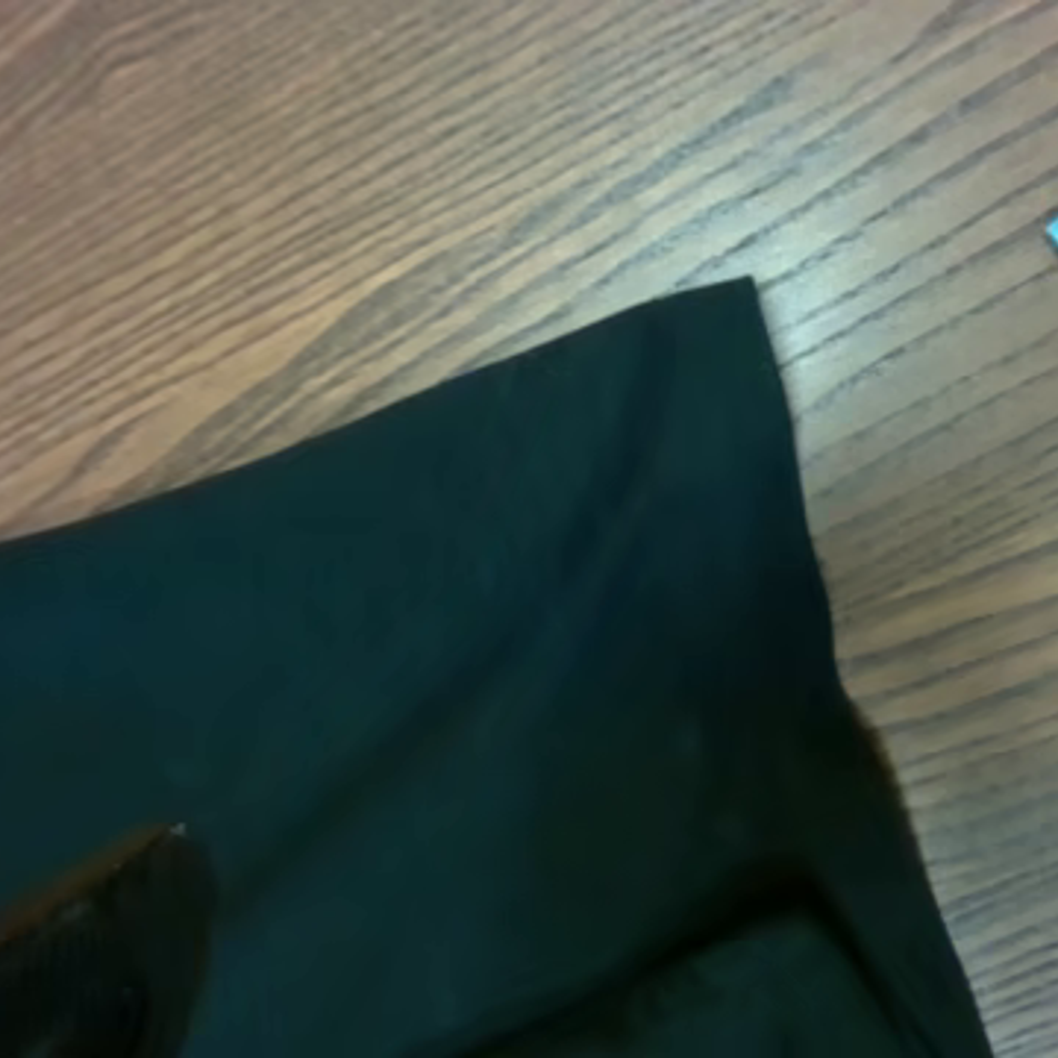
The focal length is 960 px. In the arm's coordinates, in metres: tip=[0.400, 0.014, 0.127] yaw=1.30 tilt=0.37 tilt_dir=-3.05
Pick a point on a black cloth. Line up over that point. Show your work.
Black cloth: at (433, 656)
Where the gripper would land: (734, 623)
Gap right in the image ≈ -0.076 m
Gap up in the image ≈ -0.011 m
Image right, in the arm's axes = (cos(yaw), sin(yaw)) = (cos(1.30), sin(1.30)) = (0.267, 0.964)
Image up, in the arm's axes = (-sin(yaw), cos(yaw)) = (-0.964, 0.267)
Move = gap right × image right + gap up × image up = -0.076 × (0.267, 0.964) + (-0.011) × (-0.964, 0.267) = (-0.010, -0.076) m
Goal = tip + move = (0.400, 0.014) + (-0.010, -0.076) = (0.390, -0.062) m
Length of the move = √((-0.010)² + (-0.076)²) = 0.077 m
Already lined up (within 0.02 m)? 0.077 ≥ 0.02, so no
